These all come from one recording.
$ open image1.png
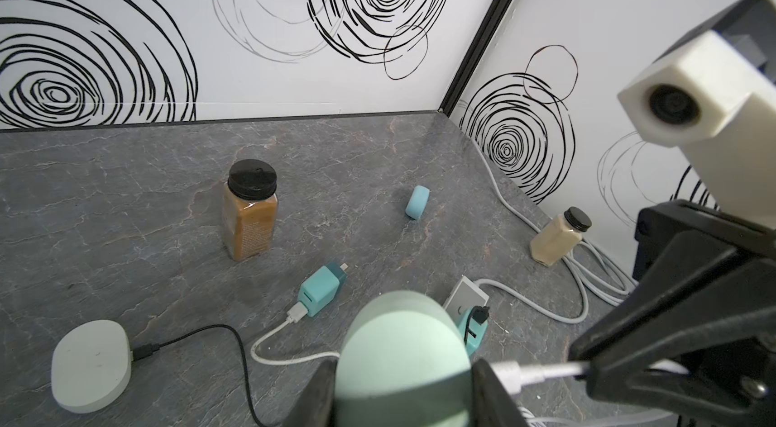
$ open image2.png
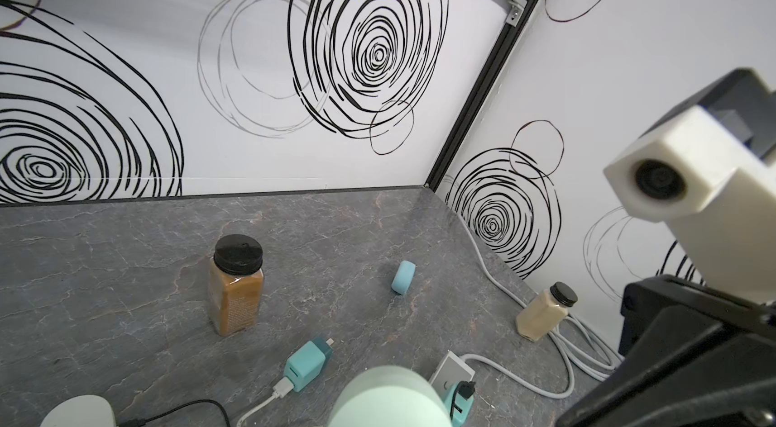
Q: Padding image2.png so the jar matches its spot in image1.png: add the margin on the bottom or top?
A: Bottom
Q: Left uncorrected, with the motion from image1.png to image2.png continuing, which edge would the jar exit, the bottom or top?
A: Bottom
